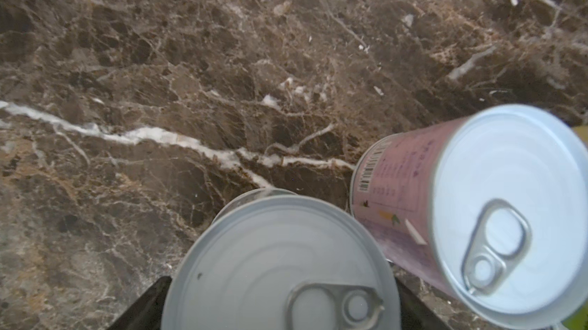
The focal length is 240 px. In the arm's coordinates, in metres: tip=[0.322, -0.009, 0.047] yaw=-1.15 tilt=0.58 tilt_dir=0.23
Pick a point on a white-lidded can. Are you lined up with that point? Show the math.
White-lidded can: pixel (270, 274)
Where the gripper would land: (273, 292)
Error right in the picture ≈ -0.004 m
Error up in the picture ≈ 0.014 m
Picture right, in the arm's axes = (cos(yaw), sin(yaw)) = (cos(-1.15), sin(-1.15)) = (0.408, -0.913)
Picture up, in the arm's axes = (-sin(yaw), cos(yaw)) = (0.913, 0.408)
Move = error right * picture right + error up * picture up = -0.004 * (0.408, -0.913) + 0.014 * (0.913, 0.408) = (0.011, 0.009) m
Goal = tip + move = (0.322, -0.009) + (0.011, 0.009) = (0.333, 0.000) m
Length of the move = sqrt(0.011^2 + 0.009^2) = 0.014 m
Lined up (within 0.02 m)? 0.014 < 0.02, so yes
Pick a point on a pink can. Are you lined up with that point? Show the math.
Pink can: pixel (511, 215)
Where the gripper would land: (273, 292)
Error right in the picture ≈ 0.085 m
Error up in the picture ≈ 0.029 m
Picture right, in the arm's axes = (cos(yaw), sin(yaw)) = (cos(-1.15), sin(-1.15)) = (0.408, -0.913)
Picture up, in the arm's axes = (-sin(yaw), cos(yaw)) = (0.913, 0.408)
Move = error right * picture right + error up * picture up = 0.085 * (0.408, -0.913) + 0.029 * (0.913, 0.408) = (0.061, -0.066) m
Goal = tip + move = (0.322, -0.009) + (0.061, -0.066) = (0.383, -0.075) m
Length of the move = sqrt(0.061^2 + (-0.066)^2) = 0.090 m
Lined up (within 0.02 m)? 0.090 >= 0.02, so no
